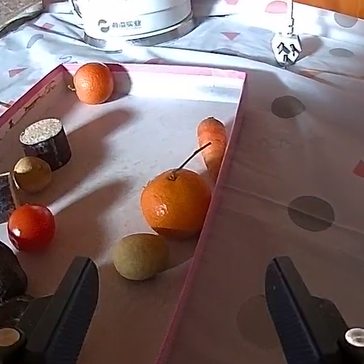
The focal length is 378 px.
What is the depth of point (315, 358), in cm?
7.0
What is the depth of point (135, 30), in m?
0.43
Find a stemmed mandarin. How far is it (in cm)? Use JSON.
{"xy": [175, 202], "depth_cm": 20.0}
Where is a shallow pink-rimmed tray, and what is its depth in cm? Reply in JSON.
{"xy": [42, 102], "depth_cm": 33.1}
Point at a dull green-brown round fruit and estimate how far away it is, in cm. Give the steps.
Pixel: (140, 256)
Opposite edges: (114, 265), (168, 247)
Size in pixels = sqrt((168 - 114)^2 + (265 - 247)^2) = 57 px
True size ≈ 3.0 cm
Depth = focal length * true size / size in pixels = 378 * 3.0 / 57 = 19.9 cm
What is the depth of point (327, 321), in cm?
8.1
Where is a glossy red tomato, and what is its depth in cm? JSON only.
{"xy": [31, 227], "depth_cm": 20.1}
